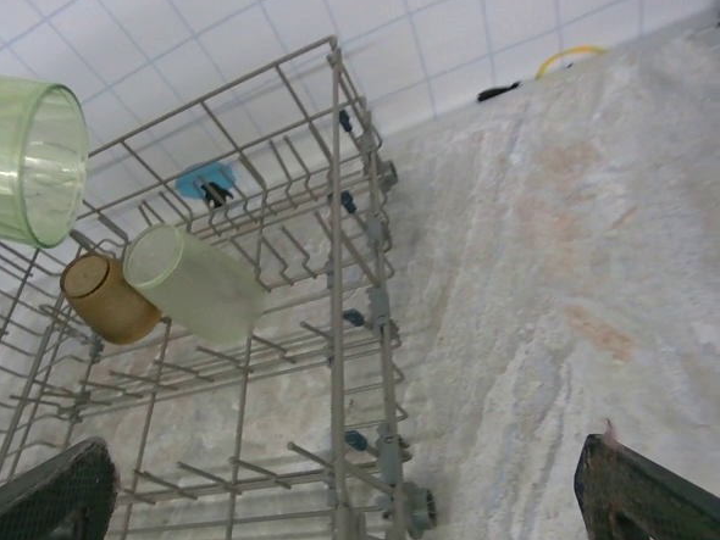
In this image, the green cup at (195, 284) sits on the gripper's left.
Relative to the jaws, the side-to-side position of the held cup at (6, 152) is 5.7 inches to the left.
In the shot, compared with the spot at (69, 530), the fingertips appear higher.
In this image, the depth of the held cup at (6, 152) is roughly 8.0 inches.
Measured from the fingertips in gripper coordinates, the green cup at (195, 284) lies 4.7 inches to the left, 3.7 inches down and 11.0 inches forward.
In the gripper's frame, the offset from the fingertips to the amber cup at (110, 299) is 8.3 inches to the left, 5.0 inches down and 12.4 inches forward.
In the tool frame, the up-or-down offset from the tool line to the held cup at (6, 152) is 1.4 inches up.
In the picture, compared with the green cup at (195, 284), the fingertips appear lower.
